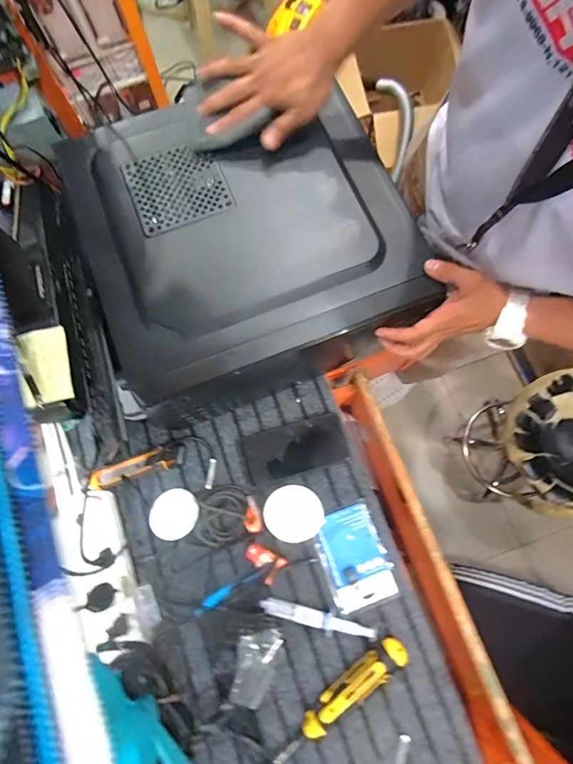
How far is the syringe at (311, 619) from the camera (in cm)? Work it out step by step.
Opposite edges: (259, 602), (377, 637)
Physical span across the line of sight: about 16.9 cm
Span in the image = sqrt((377 - 259)^2 + (637 - 602)^2) = 123 px
Focal length: about 410 px
Distance from the camera = focal length * physical span / span in the image = 410 * 16.9 / 123 = 56.3 cm
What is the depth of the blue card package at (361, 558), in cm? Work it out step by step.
Opposite edges: (336, 511), (371, 605)
Physical span across the line of sight: about 14.5 cm
Span in the image = sqrt((371 - 336)^2 + (605 - 511)^2) = 100 px
Distance from the camera = focal length * physical span / span in the image = 410 * 14.5 / 100 = 59.5 cm
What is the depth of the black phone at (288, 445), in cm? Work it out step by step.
Opposite edges: (244, 462), (345, 434)
Physical span across the line of sight: about 16.3 cm
Span in the image = sqrt((345 - 244)^2 + (462 - 434)^2) = 105 px
Distance from the camera = focal length * physical span / span in the image = 410 * 16.3 / 105 = 63.6 cm
